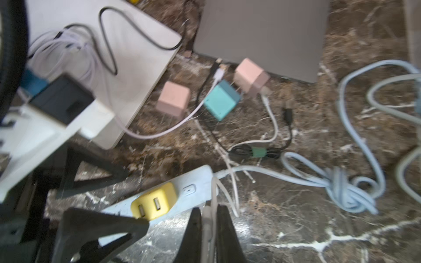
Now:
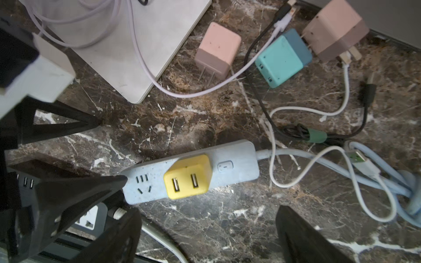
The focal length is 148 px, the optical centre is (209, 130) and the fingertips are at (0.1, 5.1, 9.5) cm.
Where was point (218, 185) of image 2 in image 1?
[185, 208]
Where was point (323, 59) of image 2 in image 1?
[251, 95]
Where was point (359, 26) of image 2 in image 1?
[263, 74]
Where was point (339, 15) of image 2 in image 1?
[248, 69]
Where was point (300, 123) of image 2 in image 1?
[245, 144]
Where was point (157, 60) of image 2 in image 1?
[127, 112]
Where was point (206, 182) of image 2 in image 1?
[169, 203]
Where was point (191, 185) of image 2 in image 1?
[154, 208]
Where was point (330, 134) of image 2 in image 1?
[268, 148]
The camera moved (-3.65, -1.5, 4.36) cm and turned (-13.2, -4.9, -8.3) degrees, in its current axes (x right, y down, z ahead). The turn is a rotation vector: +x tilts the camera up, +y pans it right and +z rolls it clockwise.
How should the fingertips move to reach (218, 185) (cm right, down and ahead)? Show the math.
Same point in image 1: (185, 208)
Lens distortion: small
Corrected for the turn = (185, 208) rotated by (13.2, 4.9, 8.3) degrees = (192, 165)
Shift in x = 192 − 218 = -26 px
Pixels from centre = 192 − 209 = -17 px
Depth = (focal length × move right − pixels from centre × move ahead) ÷ shift = (148 × (-3.65) − (-17) × 4.36) ÷ (-26) = (-540.2 − (-74.12)) ÷ (-26) = -466.08 ÷ (-26) = 17.9 cm
Right of the camera ≈ 1.1 cm
Down from the camera ≈ 6.2 cm
From the fingertips = (right, down, depth) − fingertips = (1.1, 6.2, 17.9) − (0.1, 5.1, 9.5) = (1.0, 1.1, 8.4) cm
Would closing now pinch that exact spot? no
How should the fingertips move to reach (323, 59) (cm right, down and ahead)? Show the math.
Same point in image 1: (251, 95)
Lens distortion: small
Corrected for the turn = (251, 95) rotated by (13.2, 4.9, 8.3) degrees = (277, 63)
Shift in x = 277 − 323 = -46 px
Pixels from centre = 277 − 209 = 68 px
Depth = (focal length × move right − pixels from centre × move ahead) ÷ shift = (148 × (-3.65) − 68 × 4.36) ÷ (-46) = (-540.2 − 296.48) ÷ (-46) = -836.68 ÷ (-46) = 18.2 cm
Right of the camera ≈ 14.0 cm
Down from the camera ≈ -8.3 cm
From the fingertips = (right, down, depth) − fingertips = (14.0, -8.3, 18.2) − (0.1, 5.1, 9.5) = (13.9, -13.4, 8.7) cm
Would closing now pinch that exact spot? no
